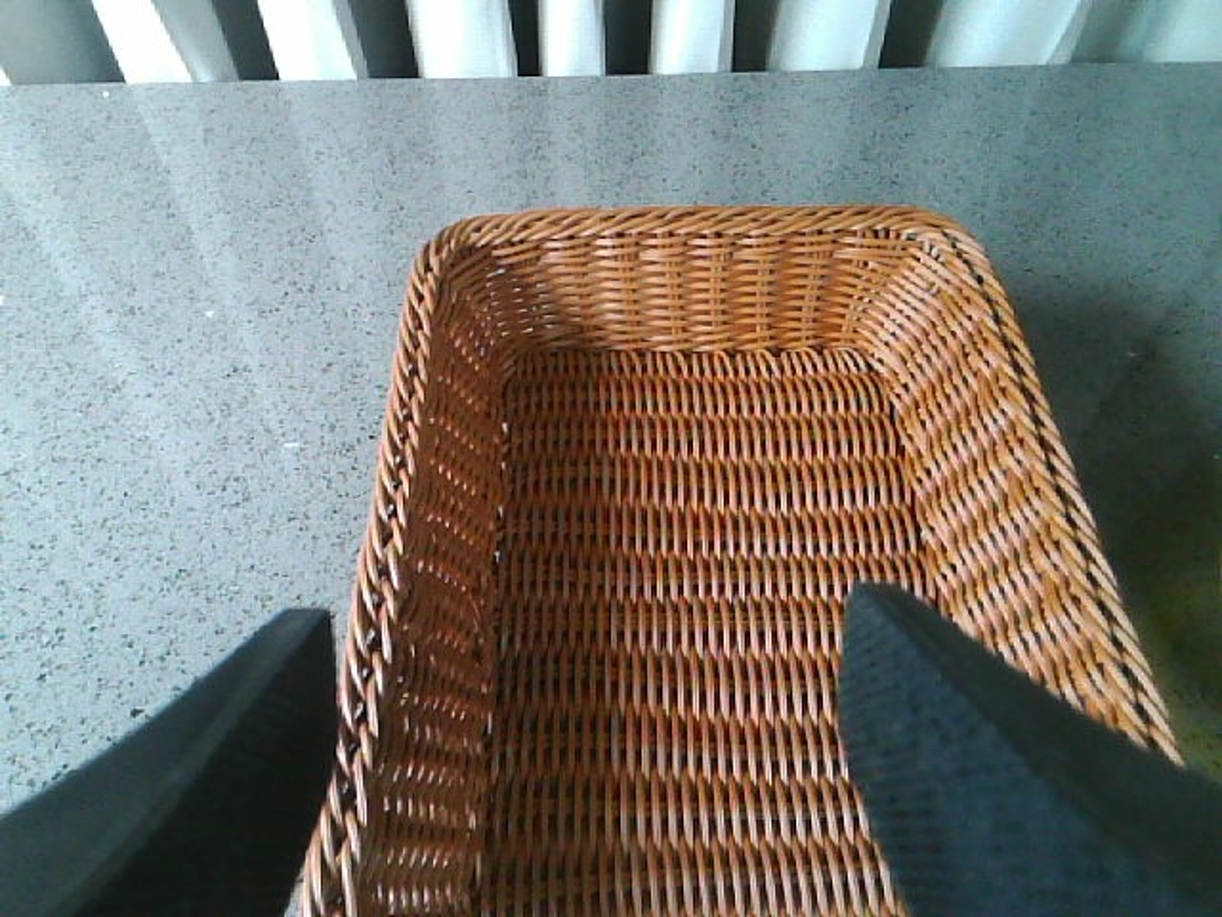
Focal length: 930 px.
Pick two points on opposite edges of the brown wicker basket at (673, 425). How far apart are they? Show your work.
True size ≈ 24.3 cm
Opposite edges: (359, 563), (1102, 558)
Size in the image = √((1102 - 359)² + (563 - 558)²) = 743 px
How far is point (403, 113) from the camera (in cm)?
57.6
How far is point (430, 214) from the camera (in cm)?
51.7
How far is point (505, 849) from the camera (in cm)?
30.8
